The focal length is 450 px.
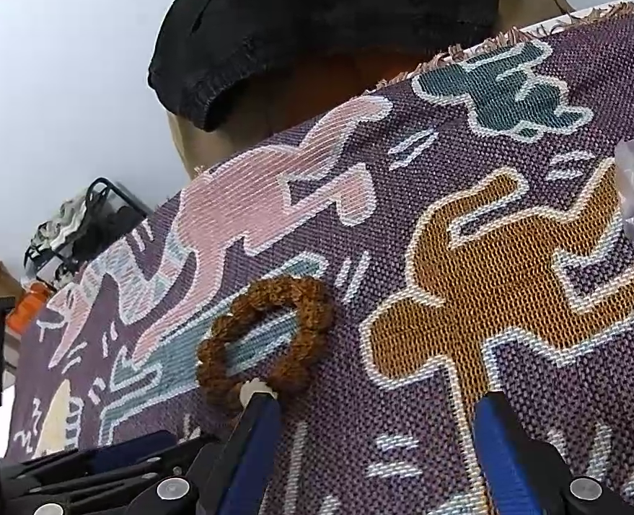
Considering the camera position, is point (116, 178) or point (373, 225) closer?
point (373, 225)

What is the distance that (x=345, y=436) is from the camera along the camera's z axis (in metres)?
0.201

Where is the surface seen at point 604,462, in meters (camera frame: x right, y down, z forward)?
(0.107, 0.077, 0.129)

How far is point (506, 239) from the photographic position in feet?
0.692

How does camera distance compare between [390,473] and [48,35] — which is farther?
[48,35]

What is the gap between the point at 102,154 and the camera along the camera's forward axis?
173.0cm

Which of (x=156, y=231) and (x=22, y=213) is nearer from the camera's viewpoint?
(x=156, y=231)

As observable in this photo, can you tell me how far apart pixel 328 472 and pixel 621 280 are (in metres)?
0.164

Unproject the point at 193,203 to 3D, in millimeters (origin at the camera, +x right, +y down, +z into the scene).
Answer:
(-109, -48, 380)

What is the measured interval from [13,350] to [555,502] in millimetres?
3156

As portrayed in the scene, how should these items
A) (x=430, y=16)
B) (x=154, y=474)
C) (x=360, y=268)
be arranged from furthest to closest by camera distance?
(x=430, y=16)
(x=360, y=268)
(x=154, y=474)

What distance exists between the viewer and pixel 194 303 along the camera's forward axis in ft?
1.099

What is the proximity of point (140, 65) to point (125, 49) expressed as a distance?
9.3cm

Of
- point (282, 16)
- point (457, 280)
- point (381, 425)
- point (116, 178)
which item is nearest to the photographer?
point (381, 425)

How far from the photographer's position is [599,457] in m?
0.132

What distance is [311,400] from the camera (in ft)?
0.739

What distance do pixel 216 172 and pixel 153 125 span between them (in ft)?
4.910

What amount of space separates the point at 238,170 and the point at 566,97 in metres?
0.256

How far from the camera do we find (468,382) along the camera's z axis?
18.2 cm

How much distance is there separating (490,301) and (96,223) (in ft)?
6.205

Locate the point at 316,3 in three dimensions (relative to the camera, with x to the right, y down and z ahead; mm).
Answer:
(-10, -305, 472)

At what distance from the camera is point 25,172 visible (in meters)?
1.719

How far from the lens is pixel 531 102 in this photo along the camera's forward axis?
0.830 feet
